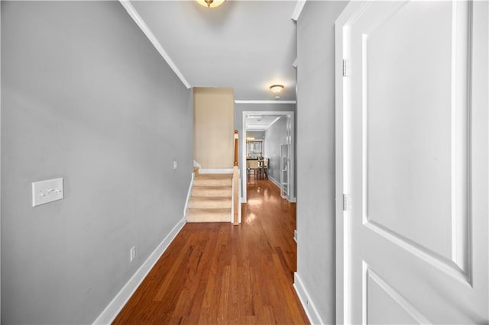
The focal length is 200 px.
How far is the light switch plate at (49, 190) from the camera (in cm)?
100.7
